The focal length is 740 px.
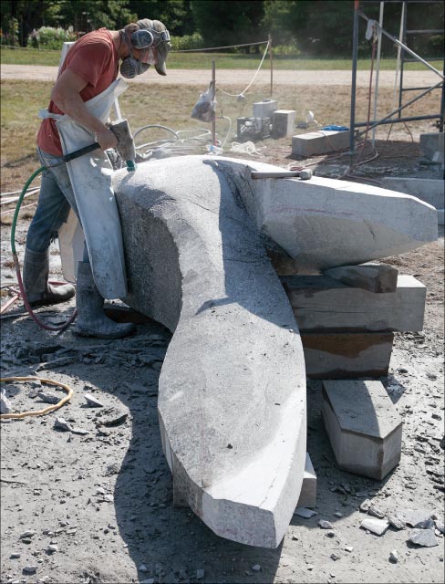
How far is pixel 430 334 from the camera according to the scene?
4.52m

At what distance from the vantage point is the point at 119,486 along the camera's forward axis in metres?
3.04

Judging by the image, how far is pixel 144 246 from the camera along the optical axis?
14.0ft

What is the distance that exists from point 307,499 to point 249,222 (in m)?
1.65

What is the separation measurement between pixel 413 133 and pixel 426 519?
31.9ft

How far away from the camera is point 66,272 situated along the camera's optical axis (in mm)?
5211

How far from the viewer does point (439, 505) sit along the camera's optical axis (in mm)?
3033

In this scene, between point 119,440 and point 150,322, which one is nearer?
point 119,440

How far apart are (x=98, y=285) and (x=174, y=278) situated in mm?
669

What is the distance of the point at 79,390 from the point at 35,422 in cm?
37

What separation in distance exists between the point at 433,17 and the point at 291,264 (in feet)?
82.3

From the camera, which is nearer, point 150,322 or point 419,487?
point 419,487

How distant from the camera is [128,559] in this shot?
104 inches

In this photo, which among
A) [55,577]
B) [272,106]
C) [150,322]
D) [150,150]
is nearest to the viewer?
[55,577]

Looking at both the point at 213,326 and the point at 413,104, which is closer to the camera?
the point at 213,326

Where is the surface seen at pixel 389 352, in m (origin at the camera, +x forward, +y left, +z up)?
(3.94, -0.89, -0.32)

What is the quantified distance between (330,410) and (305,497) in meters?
0.54

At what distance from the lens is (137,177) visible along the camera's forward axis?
14.4 feet

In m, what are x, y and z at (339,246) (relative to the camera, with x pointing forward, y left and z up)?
(3.76, -0.60, 0.23)

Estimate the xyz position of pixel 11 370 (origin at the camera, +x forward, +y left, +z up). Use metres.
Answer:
(4.10, 1.17, -0.44)

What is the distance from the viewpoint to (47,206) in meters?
4.71

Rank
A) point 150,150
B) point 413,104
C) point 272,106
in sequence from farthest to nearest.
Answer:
point 413,104, point 272,106, point 150,150

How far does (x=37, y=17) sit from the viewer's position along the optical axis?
1262 inches
